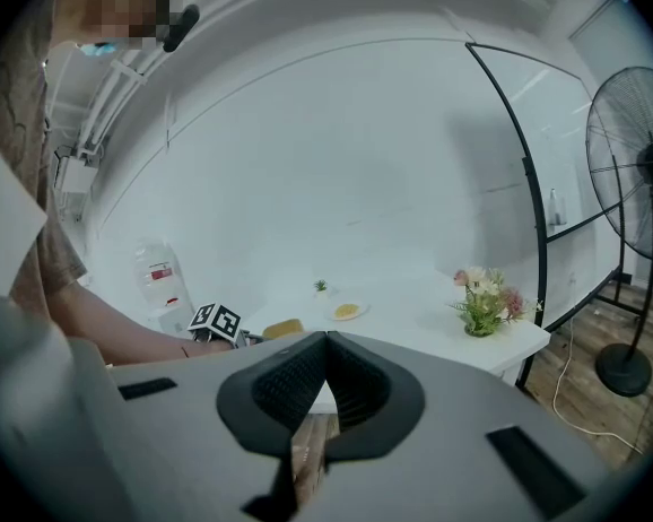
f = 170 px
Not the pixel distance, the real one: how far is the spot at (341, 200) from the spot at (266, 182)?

The distance is about 16.9 in.

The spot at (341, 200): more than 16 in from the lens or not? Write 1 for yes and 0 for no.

1

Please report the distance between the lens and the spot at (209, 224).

37.5 in, roughly.

